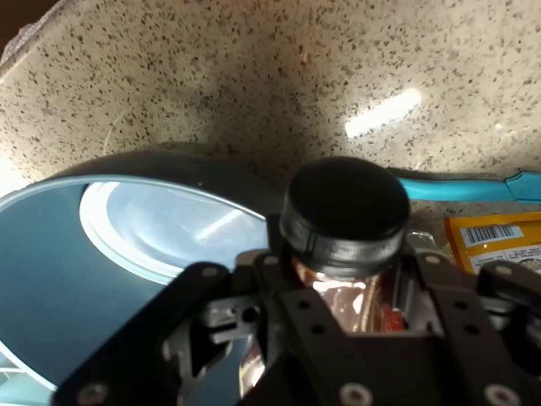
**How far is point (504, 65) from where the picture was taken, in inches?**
approximately 11.1in

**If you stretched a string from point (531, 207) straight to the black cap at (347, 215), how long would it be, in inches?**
approximately 11.4in

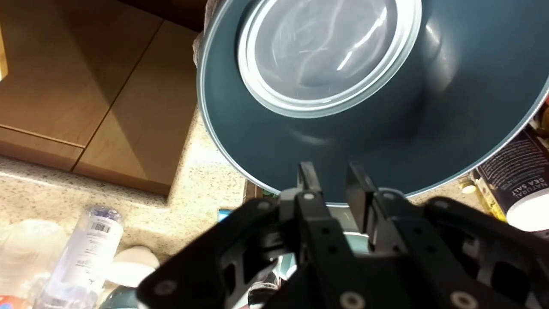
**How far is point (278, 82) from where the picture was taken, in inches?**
approximately 14.6in

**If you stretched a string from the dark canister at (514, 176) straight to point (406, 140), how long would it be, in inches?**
approximately 5.1in

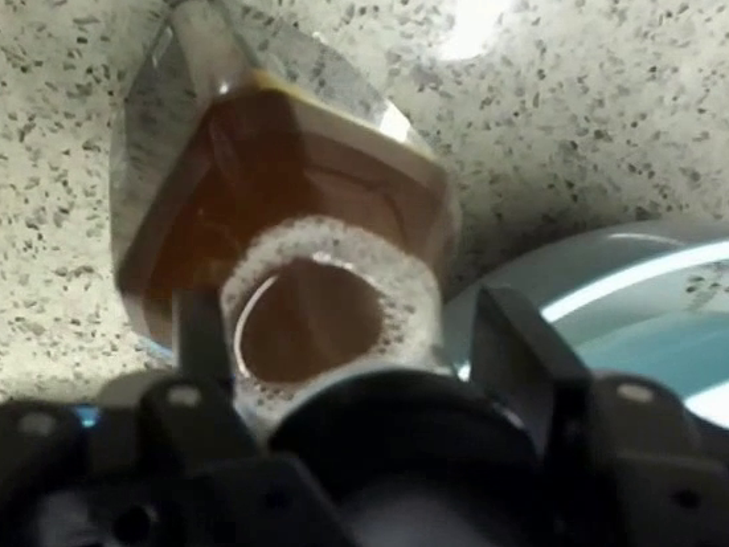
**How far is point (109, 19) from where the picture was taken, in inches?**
approximately 11.5in

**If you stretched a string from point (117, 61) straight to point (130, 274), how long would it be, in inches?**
approximately 4.8in

